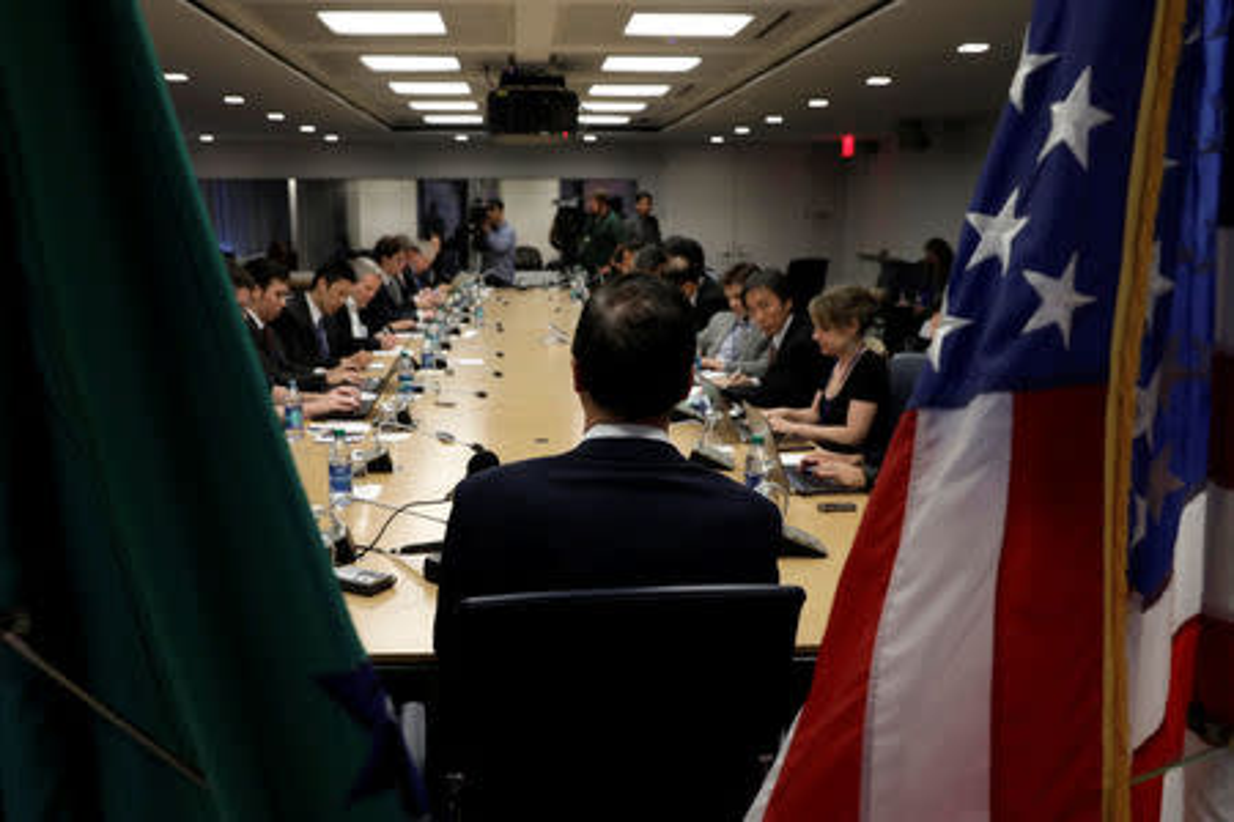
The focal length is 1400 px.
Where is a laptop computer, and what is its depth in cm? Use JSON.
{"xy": [782, 469], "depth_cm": 398.2}
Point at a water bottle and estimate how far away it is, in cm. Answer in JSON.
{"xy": [338, 472], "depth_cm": 391.1}
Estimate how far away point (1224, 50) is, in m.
2.25
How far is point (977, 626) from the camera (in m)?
2.31
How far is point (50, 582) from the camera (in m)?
2.08
